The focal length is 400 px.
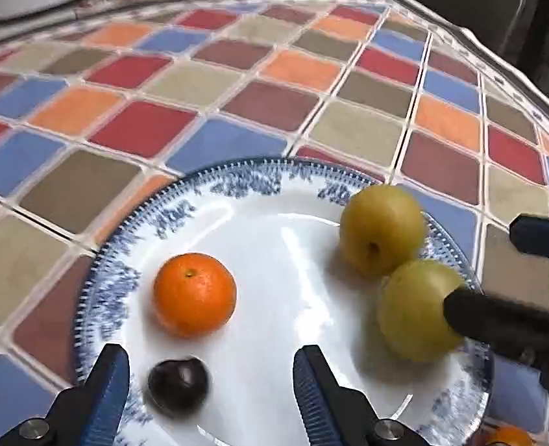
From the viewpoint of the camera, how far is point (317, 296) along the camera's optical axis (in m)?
0.209

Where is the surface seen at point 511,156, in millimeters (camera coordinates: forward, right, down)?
(332, 230, -67)

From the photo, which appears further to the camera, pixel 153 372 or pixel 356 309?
pixel 356 309

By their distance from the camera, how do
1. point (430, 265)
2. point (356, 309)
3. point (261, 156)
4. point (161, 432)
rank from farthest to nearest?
point (261, 156), point (356, 309), point (430, 265), point (161, 432)

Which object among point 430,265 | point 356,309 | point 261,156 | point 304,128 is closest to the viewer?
point 430,265

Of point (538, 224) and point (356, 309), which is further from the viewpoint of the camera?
point (356, 309)

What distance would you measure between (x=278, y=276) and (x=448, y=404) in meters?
0.112

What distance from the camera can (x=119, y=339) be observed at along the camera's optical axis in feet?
0.569

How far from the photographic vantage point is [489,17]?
22.27 inches

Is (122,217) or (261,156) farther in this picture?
(261,156)

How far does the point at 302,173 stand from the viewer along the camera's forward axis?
0.841 ft

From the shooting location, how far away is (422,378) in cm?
18.2

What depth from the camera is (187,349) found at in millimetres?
181

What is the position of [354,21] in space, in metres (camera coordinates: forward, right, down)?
(0.498, 0.119, -0.278)

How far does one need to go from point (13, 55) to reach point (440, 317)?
521 millimetres

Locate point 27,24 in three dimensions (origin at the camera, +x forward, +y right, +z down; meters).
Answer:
(0.462, -0.354, -0.311)

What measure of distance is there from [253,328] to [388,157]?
17.7cm

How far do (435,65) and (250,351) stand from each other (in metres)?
0.417

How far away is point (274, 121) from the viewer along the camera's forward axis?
31.3 cm

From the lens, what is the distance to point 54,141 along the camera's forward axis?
279 mm

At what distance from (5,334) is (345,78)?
360 mm

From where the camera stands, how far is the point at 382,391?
0.584 ft

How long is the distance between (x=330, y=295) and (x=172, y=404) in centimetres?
10.0
